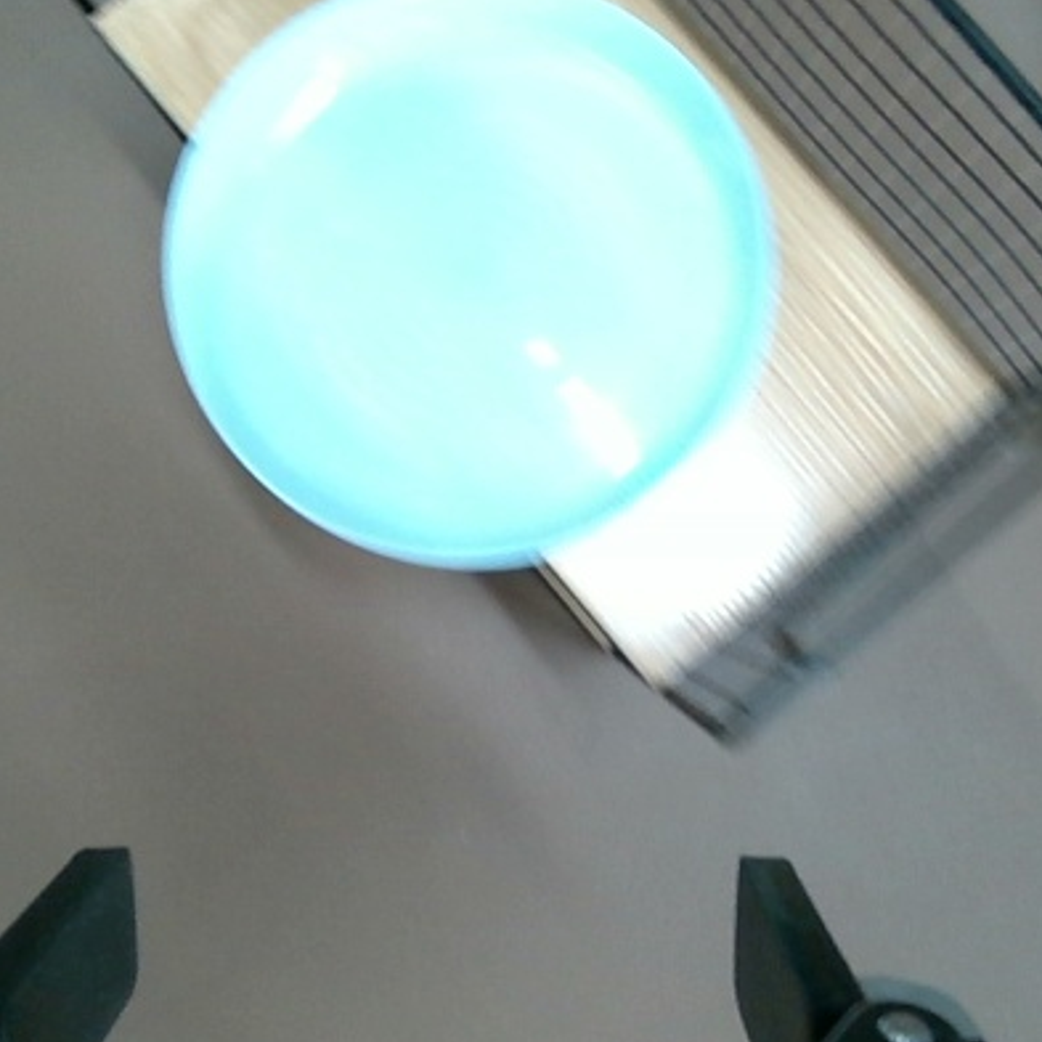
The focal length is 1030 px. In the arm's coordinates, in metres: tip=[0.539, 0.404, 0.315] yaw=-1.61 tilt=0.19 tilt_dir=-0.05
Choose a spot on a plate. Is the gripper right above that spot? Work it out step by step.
Plate: at (467, 266)
Where the gripper would land: (484, 687)
Offset right in the picture ≈ 0.000 m
Offset up in the picture ≈ 0.149 m
Picture right, in the arm's axes = (cos(yaw), sin(yaw)) = (cos(-1.61), sin(-1.61)) = (-0.039, -0.999)
Picture up, in the arm's axes = (-sin(yaw), cos(yaw)) = (0.999, -0.039)
Move = offset right × picture right + offset up × picture up = 0.000 × (-0.039, -0.999) + 0.149 × (0.999, -0.039) = (0.149, -0.006) m
New position = tip + move = (0.539, 0.404) + (0.149, -0.006) = (0.688, 0.398) m
Distance to move = √(0.149² + (-0.006)²) = 0.149 m
Lined up (within 0.02 m)? 0.149 ≥ 0.02, so no
